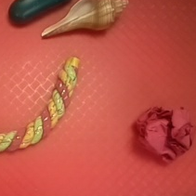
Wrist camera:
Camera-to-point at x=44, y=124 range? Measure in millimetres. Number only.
291
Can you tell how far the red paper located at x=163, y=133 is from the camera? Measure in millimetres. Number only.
286
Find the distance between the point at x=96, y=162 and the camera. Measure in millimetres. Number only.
305
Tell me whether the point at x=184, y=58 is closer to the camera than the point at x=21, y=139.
nope
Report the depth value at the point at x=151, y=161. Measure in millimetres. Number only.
316
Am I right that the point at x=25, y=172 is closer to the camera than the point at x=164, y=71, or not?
yep
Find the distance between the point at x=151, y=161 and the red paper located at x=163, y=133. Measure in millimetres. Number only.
43
